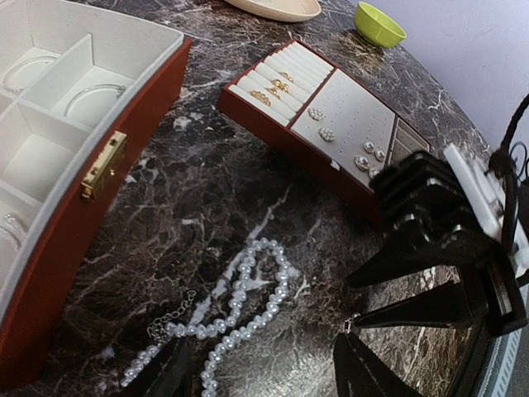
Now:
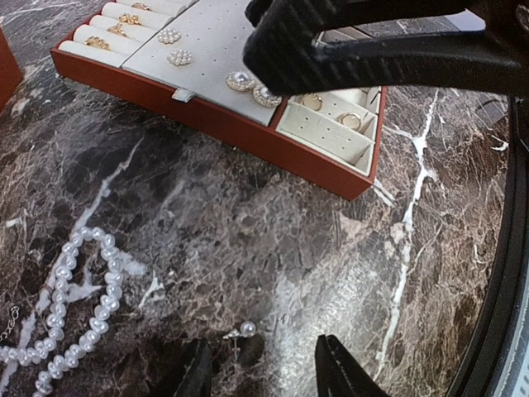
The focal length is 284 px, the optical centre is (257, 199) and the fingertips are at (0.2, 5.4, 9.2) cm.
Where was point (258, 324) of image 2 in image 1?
[359, 315]
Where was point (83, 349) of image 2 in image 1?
[260, 325]
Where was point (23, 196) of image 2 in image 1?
[199, 202]
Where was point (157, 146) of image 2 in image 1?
[302, 192]
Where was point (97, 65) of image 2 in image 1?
[268, 119]
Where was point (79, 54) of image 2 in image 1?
[252, 103]
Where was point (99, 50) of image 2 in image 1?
[265, 106]
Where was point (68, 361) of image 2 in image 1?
[243, 334]
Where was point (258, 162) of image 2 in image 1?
[358, 216]
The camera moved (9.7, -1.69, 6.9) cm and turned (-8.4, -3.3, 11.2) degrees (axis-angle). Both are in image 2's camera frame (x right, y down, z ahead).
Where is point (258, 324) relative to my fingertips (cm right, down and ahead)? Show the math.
In image 1: (359, 315)
Lens distortion: too large to triangulate
Depth ≈ 12.2 cm
Right of the camera ≈ 0.1 cm
Down from the camera ≈ 5.7 cm
Offset = (right, down, depth) − fingertips = (0.1, 5.7, 12.2) − (0.2, 5.4, 9.2) = (-0.1, 0.3, 3.0) cm
Between the fingers? no
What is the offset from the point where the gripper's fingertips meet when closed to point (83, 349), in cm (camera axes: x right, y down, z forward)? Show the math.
In image 1: (260, 325)
Lens distortion: too large to triangulate
Depth ≈ 9.5 cm
Right of the camera ≈ -7.5 cm
Down from the camera ≈ 6.4 cm
Offset = (right, down, depth) − fingertips = (-7.5, 6.4, 9.5) − (0.2, 5.4, 9.2) = (-7.7, 1.0, 0.3) cm
Between the fingers? no
